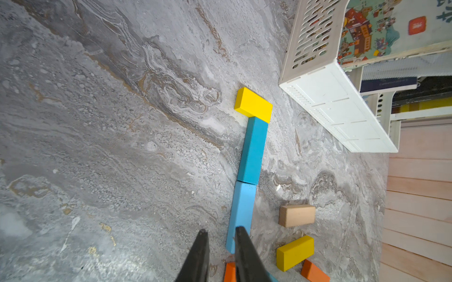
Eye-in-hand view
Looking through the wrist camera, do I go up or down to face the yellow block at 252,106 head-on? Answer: Up
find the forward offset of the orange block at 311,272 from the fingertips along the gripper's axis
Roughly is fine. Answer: Approx. 102 mm
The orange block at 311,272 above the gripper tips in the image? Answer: No
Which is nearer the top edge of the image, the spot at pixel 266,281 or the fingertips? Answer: The fingertips
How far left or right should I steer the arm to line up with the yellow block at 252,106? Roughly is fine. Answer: 43 mm right
